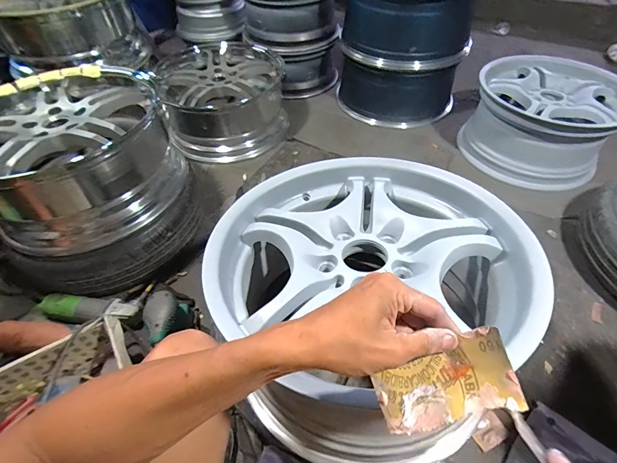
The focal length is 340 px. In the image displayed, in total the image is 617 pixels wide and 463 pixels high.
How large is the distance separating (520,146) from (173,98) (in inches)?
50.36

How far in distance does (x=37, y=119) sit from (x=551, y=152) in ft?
4.809

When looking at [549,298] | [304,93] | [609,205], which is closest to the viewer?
[549,298]

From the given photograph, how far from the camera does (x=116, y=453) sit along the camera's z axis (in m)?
0.266

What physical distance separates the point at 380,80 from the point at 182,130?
31.59 inches

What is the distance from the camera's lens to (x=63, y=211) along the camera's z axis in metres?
0.747

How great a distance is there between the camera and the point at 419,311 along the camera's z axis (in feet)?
0.902

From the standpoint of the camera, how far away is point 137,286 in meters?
0.926

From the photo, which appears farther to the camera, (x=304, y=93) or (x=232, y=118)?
(x=304, y=93)

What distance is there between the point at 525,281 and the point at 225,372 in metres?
0.386

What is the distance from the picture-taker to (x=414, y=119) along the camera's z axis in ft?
4.622

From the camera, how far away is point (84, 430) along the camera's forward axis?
25.8cm

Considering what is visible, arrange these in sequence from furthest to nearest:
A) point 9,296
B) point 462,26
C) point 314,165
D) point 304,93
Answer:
point 304,93 > point 462,26 > point 9,296 > point 314,165

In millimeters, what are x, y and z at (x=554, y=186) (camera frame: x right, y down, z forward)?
(792, -144, 1087)

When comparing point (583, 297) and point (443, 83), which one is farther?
point (443, 83)

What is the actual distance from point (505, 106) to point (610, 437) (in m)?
0.888

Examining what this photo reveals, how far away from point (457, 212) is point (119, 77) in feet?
3.284

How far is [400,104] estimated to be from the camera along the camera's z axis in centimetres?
139.1

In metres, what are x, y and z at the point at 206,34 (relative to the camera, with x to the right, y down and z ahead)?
(-0.468, -0.902, 1.550)

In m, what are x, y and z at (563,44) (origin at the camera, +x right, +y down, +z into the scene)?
(1.265, -0.929, 1.679)

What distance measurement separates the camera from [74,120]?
0.832 meters

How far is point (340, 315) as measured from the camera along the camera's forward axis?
25.7cm

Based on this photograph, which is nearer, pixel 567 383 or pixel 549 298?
pixel 549 298
